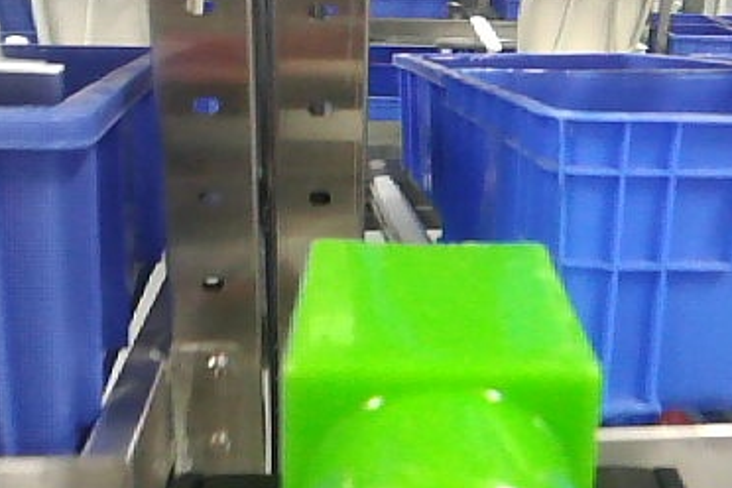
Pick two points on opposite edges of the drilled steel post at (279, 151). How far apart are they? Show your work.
Actual size ≈ 10.7 cm
Endpoints: (164, 151), (366, 151)
Size in the image = 366 - 164 = 202 px
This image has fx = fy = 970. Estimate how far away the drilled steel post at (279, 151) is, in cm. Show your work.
Depth = focal length × actual size / size in the image = 970 × 10.7 / 202 = 51.4 cm
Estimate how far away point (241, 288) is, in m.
0.530
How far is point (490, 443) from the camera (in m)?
0.083
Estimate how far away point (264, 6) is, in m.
0.488
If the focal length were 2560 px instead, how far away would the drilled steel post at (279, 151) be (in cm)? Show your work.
Depth = focal length × actual size / size in the image = 2560 × 10.7 / 202 = 135.6 cm
